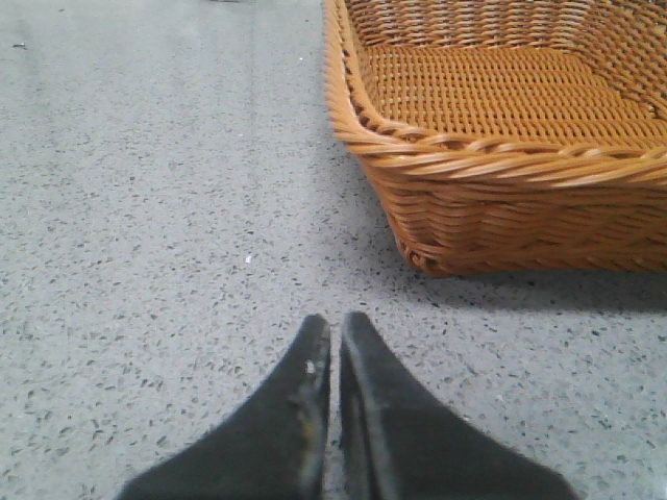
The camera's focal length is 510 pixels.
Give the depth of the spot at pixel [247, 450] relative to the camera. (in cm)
~6.0 centimeters.
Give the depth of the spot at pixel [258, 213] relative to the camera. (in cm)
~23.8 centimeters.
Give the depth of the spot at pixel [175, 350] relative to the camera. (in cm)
~17.1 centimeters.
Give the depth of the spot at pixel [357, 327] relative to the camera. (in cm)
~10.3 centimeters.
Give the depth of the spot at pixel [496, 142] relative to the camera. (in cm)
~15.0 centimeters.
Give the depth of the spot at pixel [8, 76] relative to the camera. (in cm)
~36.9 centimeters.
